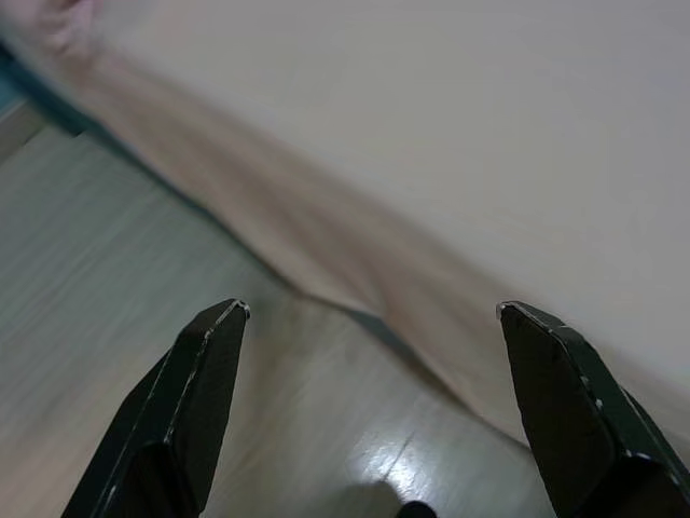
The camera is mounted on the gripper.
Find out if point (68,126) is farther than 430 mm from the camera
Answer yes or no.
Yes.
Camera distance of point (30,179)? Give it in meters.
0.862 m.
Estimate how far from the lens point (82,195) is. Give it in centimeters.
86.0 cm.
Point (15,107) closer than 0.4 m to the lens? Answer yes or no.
No.
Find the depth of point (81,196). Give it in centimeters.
86.0 cm.
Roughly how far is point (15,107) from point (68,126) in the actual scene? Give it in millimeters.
92 mm.
